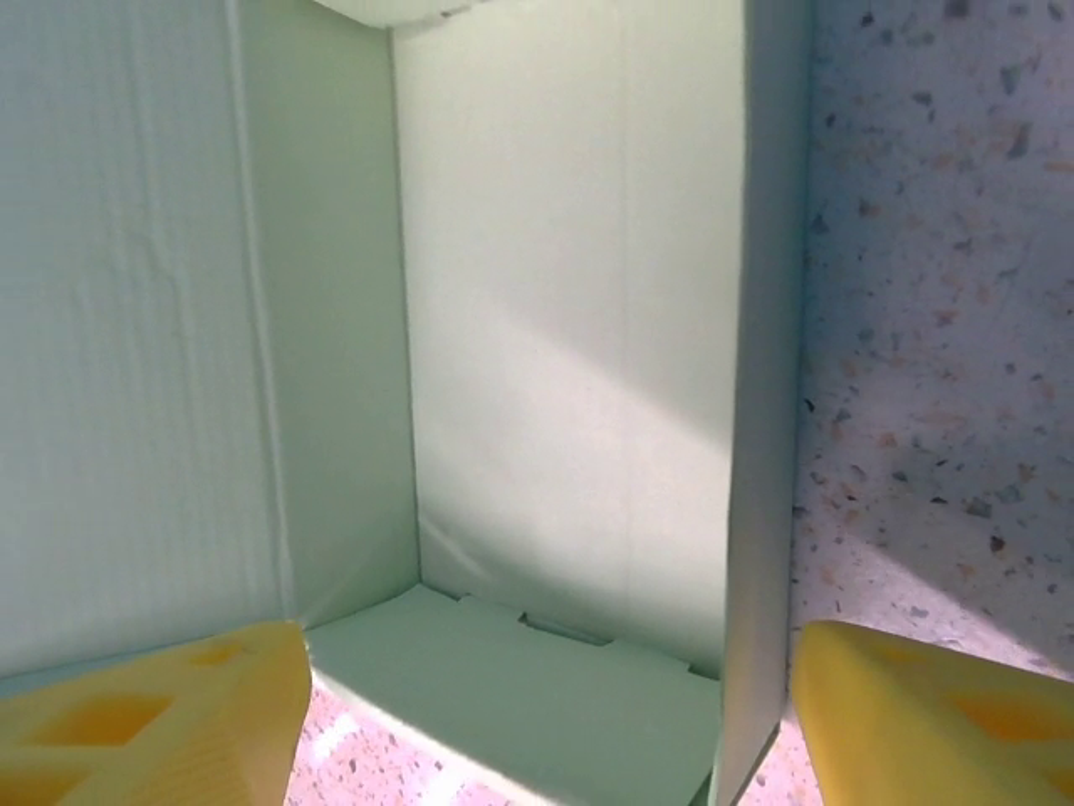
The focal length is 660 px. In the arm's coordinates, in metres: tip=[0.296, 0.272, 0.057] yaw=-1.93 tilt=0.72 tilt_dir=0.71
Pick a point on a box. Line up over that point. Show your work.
Box: at (400, 331)
Going straight down, the gripper lands at: (694, 558)
Offset right in the image ≈ -0.079 m
Offset up in the image ≈ 0.044 m
Image right, in the arm's axes = (cos(yaw), sin(yaw)) = (cos(-1.93), sin(-1.93)) = (-0.352, -0.936)
Image up, in the arm's axes = (-sin(yaw), cos(yaw)) = (0.936, -0.352)
Move = offset right * image right + offset up * image up = -0.079 * (-0.352, -0.936) + 0.044 * (0.936, -0.352) = (0.069, 0.058) m
New position = tip + move = (0.296, 0.272) + (0.069, 0.058) = (0.365, 0.330) m
Length of the move = sqrt(0.069^2 + 0.058^2) = 0.090 m
Lined up already (within 0.02 m)? 0.090 >= 0.02, so no
